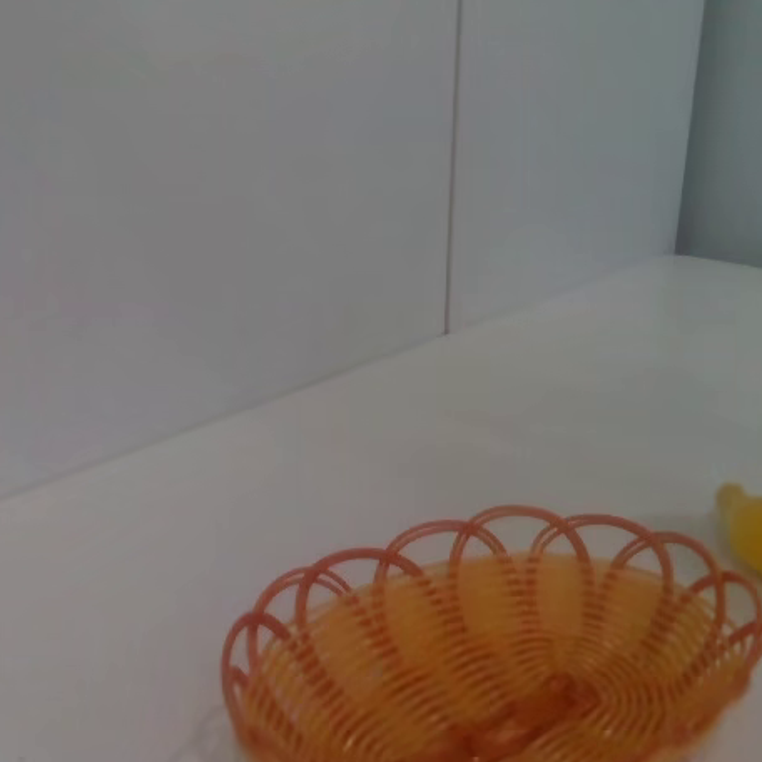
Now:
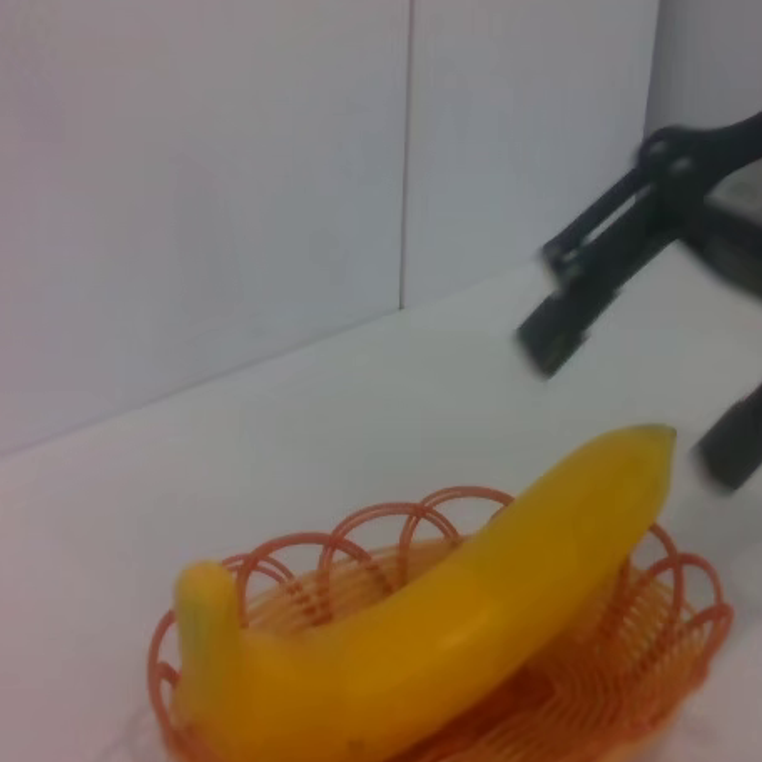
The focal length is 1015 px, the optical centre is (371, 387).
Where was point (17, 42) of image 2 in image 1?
[90, 87]
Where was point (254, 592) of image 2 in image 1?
[315, 603]
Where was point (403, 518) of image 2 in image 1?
[453, 535]
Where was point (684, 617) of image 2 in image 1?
[726, 632]
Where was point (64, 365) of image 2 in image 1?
[128, 389]
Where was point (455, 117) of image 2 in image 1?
[499, 148]
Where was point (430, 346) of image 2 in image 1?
[476, 370]
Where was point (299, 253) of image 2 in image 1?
[350, 280]
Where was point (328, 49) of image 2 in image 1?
[378, 85]
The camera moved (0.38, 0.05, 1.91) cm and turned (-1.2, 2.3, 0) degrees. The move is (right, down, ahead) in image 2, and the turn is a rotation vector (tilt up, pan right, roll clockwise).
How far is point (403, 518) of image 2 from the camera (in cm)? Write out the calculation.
Match in image 1: (453, 535)
Lens distortion: small
Without the rotation = (453, 535) rotated by (1.2, -2.3, 0) degrees = (412, 513)
Disparity in x = 412 − 403 = 9 px, too small to triangulate
Estimated depth ≈ 43.1 cm
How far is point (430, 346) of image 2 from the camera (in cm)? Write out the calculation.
Match in image 1: (476, 370)
Lens distortion: small
Without the rotation = (476, 370) rotated by (1.2, -2.3, 0) degrees = (435, 349)
Disparity in x = 435 − 430 = 5 px, too small to triangulate
Estimated depth ≈ 63.3 cm
